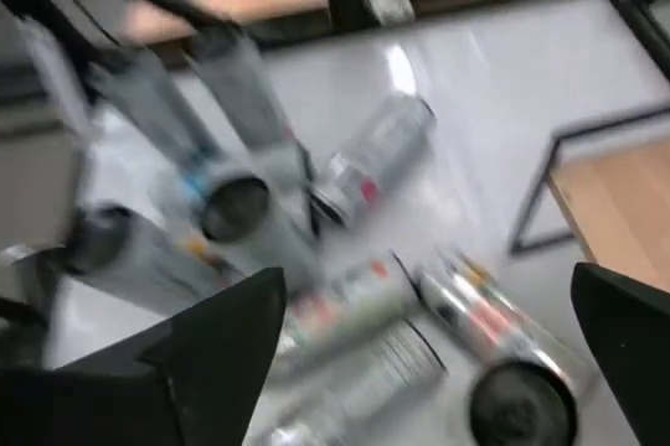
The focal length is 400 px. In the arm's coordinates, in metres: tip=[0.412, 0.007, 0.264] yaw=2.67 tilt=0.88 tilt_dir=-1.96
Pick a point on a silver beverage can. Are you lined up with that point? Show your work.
Silver beverage can: at (339, 314)
Spot straight below the gripper: (433, 396)
Error right in the image ≈ -0.073 m
Error up in the image ≈ 0.058 m
Image right, in the arm's axes = (cos(yaw), sin(yaw)) = (cos(2.67), sin(2.67)) = (-0.891, 0.454)
Image up, in the arm's axes = (-sin(yaw), cos(yaw)) = (-0.454, -0.891)
Move = error right * image right + error up * image up = -0.073 * (-0.891, 0.454) + 0.058 * (-0.454, -0.891) = (0.039, -0.085) m
Goal = tip + move = (0.412, 0.007) + (0.039, -0.085) = (0.451, -0.078) m
Length of the move = sqrt(0.039^2 + (-0.085)^2) = 0.094 m
Lined up (within 0.02 m)? 0.094 >= 0.02, so no
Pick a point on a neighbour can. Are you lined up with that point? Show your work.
Neighbour can: at (122, 258)
Spot straight below the gripper: (433, 396)
Error right in the image ≈ -0.198 m
Error up in the image ≈ 0.069 m
Image right, in the arm's axes = (cos(yaw), sin(yaw)) = (cos(2.67), sin(2.67)) = (-0.891, 0.454)
Image up, in the arm's axes = (-sin(yaw), cos(yaw)) = (-0.454, -0.891)
Move = error right * image right + error up * image up = -0.198 * (-0.891, 0.454) + 0.069 * (-0.454, -0.891) = (0.145, -0.151) m
Goal = tip + move = (0.412, 0.007) + (0.145, -0.151) = (0.557, -0.144) m
Length of the move = sqrt(0.145^2 + (-0.151)^2) = 0.209 m
Lined up (within 0.02 m)? 0.209 >= 0.02, so no
